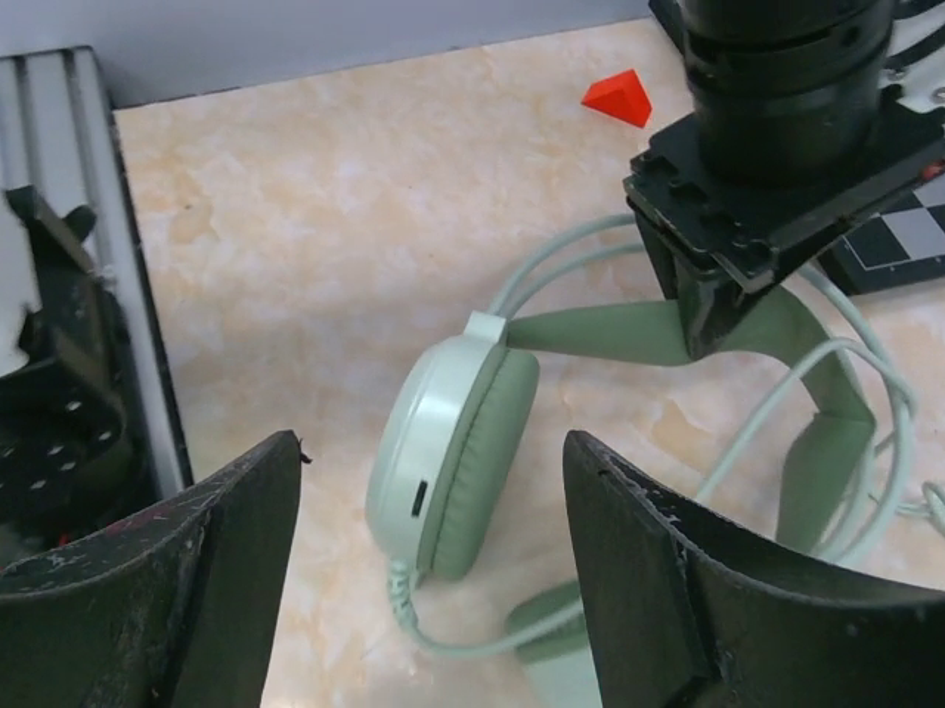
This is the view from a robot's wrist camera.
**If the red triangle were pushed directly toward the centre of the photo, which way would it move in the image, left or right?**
left

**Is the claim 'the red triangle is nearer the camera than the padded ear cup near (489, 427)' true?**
no

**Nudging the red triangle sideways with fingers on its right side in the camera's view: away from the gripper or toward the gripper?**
toward the gripper

